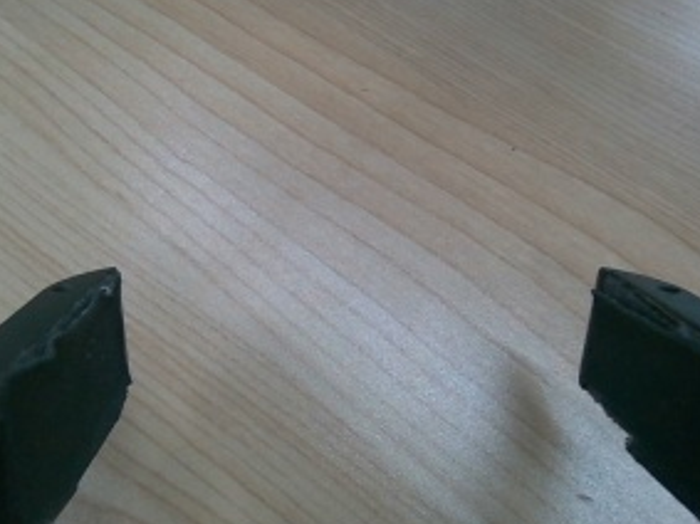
- Give a pixel on the wooden counter, and its distance along the optical axis in centimeters. Answer 'absent' if you can't see it.
- (303,152), 14.2 cm
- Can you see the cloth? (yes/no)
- no
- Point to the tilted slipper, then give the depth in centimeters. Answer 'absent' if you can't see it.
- absent
